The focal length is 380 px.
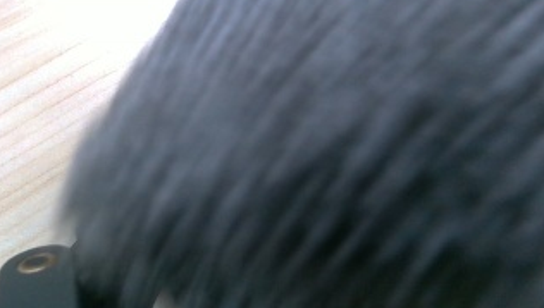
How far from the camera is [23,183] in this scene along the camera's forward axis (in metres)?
0.114

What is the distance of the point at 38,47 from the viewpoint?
0.144 meters

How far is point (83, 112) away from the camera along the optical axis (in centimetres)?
12.8

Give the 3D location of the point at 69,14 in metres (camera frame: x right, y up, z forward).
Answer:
(-0.084, 0.058, 0.153)

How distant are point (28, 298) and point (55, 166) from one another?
0.248 ft

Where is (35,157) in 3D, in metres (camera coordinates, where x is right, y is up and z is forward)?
(-0.077, -0.001, 0.119)

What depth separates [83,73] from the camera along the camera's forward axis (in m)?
0.137

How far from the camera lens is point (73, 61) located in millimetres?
140

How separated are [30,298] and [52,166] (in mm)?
76

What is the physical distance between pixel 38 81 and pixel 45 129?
0.91 inches

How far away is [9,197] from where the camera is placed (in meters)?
0.112

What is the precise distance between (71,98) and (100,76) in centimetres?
1.3

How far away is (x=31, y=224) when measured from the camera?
0.108 meters

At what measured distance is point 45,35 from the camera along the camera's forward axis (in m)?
0.147

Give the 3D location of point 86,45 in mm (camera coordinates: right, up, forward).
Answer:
(-72, 42, 144)

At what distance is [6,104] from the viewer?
0.129m
